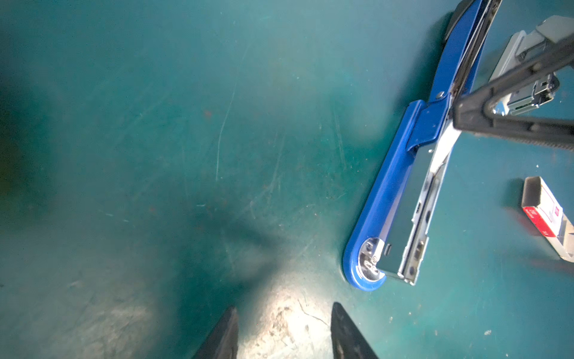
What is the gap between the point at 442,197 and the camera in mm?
183

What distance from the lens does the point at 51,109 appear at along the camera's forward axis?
88mm

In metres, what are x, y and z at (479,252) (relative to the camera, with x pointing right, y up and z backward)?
(0.197, -0.052, -0.200)

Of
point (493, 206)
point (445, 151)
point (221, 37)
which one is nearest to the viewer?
point (221, 37)

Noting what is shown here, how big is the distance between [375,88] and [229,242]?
0.154 meters

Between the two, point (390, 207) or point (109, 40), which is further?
point (390, 207)

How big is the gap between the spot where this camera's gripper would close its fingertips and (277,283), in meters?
0.027

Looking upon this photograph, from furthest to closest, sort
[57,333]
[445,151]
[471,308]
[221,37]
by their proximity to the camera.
[471,308]
[445,151]
[221,37]
[57,333]

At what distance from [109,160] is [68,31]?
2.23 inches

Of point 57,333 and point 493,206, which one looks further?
point 493,206

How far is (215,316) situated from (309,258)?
62 mm

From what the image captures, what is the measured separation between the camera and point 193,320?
0.340 ft

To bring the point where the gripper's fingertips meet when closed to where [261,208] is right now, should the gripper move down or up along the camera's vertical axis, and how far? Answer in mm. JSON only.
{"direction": "up", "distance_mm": 44}

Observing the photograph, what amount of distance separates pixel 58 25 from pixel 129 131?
0.050m

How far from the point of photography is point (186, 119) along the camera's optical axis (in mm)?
108

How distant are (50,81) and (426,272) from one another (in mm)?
262

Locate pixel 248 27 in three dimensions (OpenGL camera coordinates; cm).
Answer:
(-2.1, 9.7, -12.3)

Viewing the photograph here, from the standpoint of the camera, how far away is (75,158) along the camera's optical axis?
0.090 metres

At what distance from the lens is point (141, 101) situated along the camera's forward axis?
100 mm

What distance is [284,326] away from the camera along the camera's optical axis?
0.398 ft

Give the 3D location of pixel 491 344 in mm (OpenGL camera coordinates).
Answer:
(210, -137, -200)

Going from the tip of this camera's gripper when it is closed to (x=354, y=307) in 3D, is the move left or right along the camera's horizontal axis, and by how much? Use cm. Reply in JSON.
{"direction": "right", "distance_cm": 5.1}

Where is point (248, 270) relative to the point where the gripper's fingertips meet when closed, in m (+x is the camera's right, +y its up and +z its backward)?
(-0.019, 0.011, -0.021)

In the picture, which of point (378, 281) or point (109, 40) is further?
point (378, 281)

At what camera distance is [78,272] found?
88 mm

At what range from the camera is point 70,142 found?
89 mm
